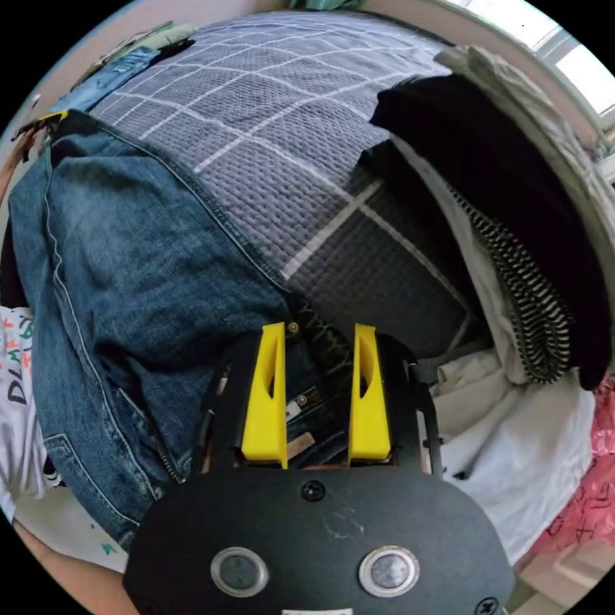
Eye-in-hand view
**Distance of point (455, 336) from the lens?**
182 millimetres.

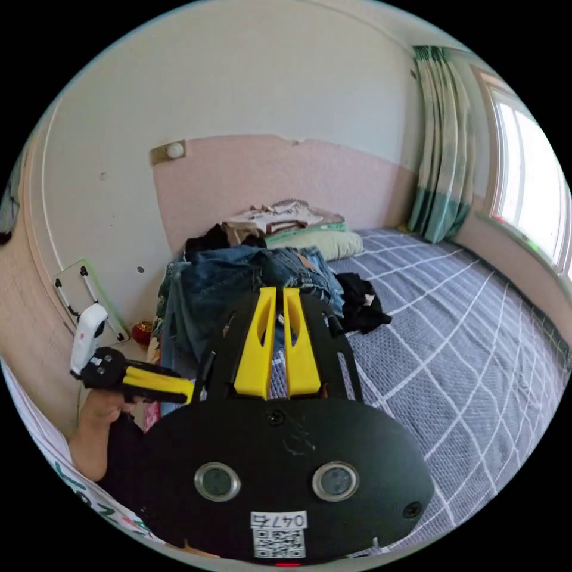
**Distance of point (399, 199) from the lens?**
1104 millimetres.

